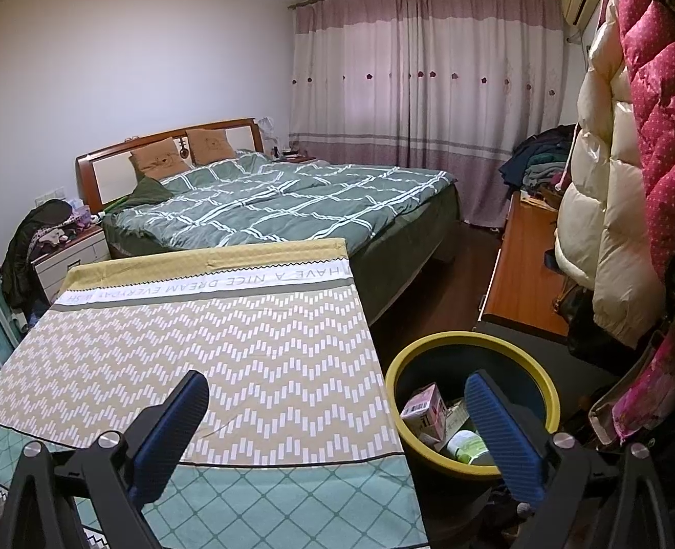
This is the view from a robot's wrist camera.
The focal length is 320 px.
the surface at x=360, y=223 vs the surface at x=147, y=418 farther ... the surface at x=360, y=223
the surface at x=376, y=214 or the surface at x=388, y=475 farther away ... the surface at x=376, y=214
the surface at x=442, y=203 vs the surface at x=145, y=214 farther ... the surface at x=442, y=203
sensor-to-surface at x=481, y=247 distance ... 2.50 meters
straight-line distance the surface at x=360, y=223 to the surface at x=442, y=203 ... 0.94 meters
